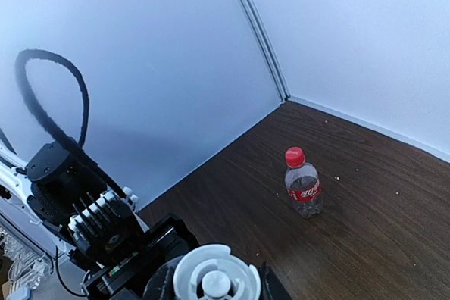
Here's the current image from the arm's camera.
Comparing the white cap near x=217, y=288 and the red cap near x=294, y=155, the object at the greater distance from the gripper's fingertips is the red cap.
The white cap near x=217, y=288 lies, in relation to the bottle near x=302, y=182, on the left side of it in the image.
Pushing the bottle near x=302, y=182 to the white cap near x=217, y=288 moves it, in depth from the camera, closer
